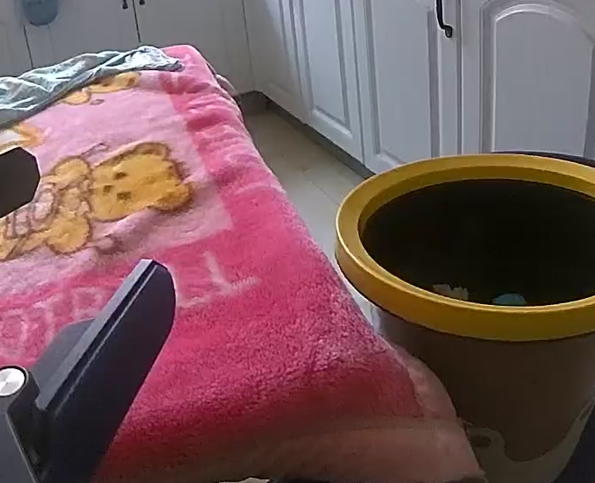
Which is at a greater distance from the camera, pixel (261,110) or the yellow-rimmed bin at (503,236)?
pixel (261,110)
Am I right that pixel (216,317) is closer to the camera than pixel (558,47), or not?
yes
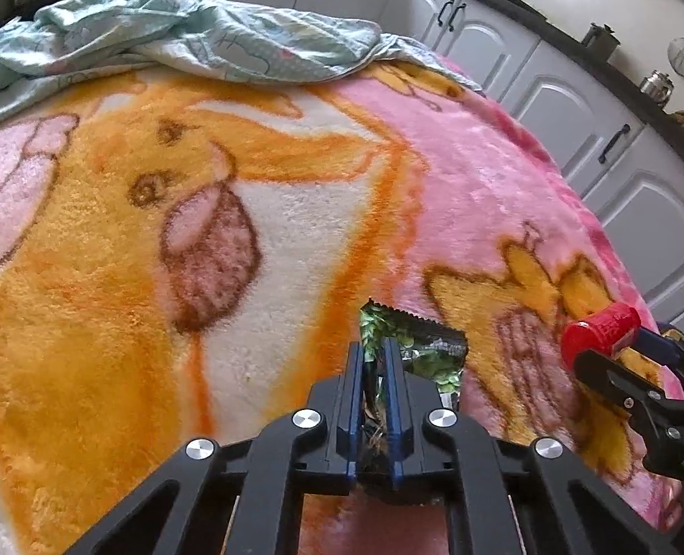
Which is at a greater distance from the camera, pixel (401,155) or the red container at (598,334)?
pixel (401,155)
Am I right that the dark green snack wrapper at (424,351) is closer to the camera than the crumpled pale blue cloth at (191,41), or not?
yes
